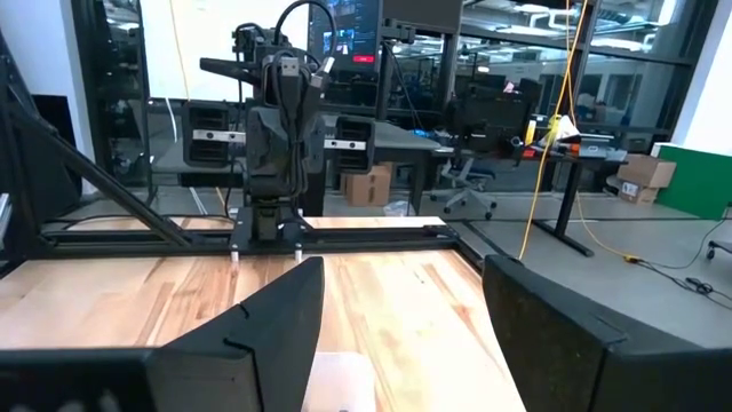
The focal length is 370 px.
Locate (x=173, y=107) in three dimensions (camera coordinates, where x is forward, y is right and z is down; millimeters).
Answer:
(2723, -1491, -723)

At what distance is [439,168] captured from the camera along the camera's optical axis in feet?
11.368

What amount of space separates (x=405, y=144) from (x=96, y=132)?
3127 mm

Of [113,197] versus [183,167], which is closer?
[113,197]

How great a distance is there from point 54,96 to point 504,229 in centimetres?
363.4

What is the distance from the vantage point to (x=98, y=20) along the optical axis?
2881mm

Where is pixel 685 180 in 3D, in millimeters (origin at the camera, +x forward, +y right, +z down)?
(3929, 3341, -260)

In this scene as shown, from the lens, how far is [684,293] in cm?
232.9

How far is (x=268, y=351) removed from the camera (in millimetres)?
63

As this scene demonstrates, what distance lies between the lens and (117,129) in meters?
3.137

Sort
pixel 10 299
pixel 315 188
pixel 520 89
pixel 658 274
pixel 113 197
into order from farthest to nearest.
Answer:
pixel 658 274 → pixel 520 89 → pixel 315 188 → pixel 113 197 → pixel 10 299

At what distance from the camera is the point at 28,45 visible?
8.527ft

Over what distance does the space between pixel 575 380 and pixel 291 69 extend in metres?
0.384

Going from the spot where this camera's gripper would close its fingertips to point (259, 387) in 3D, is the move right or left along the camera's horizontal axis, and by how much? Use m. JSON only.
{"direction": "left", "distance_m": 0.029}

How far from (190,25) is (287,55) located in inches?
107.37

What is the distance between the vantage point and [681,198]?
395.9 cm

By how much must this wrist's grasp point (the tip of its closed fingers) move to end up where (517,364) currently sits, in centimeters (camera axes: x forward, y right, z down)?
(-2.4, 2.3, 1.9)

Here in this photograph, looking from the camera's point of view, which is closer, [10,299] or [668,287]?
[10,299]

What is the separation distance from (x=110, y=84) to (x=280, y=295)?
3.798 metres

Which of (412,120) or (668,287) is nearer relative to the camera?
(668,287)

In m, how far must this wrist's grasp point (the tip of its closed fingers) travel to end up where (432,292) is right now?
0.495

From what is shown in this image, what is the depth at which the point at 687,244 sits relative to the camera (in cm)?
317.8

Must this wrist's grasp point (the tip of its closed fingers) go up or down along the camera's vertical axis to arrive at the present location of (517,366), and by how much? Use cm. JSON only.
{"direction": "down", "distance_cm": 1.9}

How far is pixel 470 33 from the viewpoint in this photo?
139.81 inches

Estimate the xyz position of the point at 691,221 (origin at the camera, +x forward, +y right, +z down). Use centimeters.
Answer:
(380.1, 329.1, 17.6)

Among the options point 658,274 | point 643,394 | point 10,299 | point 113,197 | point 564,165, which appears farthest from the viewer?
point 564,165

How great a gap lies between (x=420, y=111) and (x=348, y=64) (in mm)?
2578
